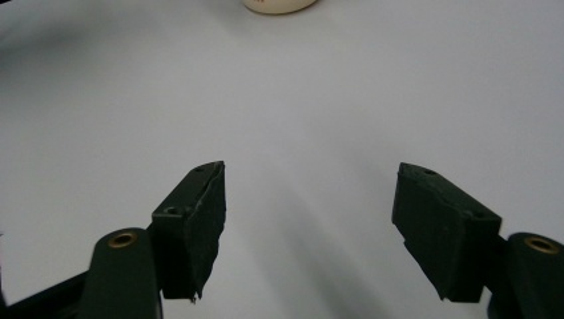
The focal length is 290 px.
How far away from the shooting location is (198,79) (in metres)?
0.268

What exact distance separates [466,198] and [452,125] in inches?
5.88

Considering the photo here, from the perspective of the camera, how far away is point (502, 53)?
0.235 meters

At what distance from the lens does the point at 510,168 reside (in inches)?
6.98

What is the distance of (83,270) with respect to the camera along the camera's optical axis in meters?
0.177

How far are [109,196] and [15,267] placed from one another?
0.221 ft

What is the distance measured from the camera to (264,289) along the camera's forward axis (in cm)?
15.7

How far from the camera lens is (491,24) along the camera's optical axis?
0.846ft

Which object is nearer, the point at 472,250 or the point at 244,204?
the point at 472,250

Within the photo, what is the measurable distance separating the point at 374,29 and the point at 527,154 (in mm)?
168

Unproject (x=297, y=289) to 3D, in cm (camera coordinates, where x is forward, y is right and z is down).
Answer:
(15.5, 0.8, 7.0)

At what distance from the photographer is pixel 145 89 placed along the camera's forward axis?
0.270 m

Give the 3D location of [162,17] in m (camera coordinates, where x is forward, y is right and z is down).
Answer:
(0.344, -0.142, -0.169)

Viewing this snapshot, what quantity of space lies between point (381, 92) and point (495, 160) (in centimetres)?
9.1

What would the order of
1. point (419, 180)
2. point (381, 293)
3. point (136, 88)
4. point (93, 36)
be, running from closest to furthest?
point (419, 180) < point (381, 293) < point (136, 88) < point (93, 36)

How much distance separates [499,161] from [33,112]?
15.18 inches

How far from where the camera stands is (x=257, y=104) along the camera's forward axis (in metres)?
0.239

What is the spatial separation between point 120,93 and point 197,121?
9.6 centimetres

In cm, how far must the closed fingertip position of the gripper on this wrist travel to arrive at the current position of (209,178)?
3.9

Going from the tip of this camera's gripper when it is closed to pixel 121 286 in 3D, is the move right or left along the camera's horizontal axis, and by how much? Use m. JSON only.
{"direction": "left", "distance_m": 0.039}

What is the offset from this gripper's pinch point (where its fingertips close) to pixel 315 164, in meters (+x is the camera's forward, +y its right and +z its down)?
(0.086, 0.015, -0.003)

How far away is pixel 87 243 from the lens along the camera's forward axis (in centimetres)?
18.7

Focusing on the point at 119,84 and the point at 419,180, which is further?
the point at 119,84

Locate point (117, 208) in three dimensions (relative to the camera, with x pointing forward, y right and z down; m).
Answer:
(0.200, -0.114, 0.034)

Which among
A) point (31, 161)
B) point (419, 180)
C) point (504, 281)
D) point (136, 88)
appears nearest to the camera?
point (504, 281)

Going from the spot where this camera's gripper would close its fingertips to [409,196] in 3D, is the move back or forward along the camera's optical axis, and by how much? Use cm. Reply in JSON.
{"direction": "back", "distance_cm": 2.2}

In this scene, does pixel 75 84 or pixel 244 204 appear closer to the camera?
pixel 244 204
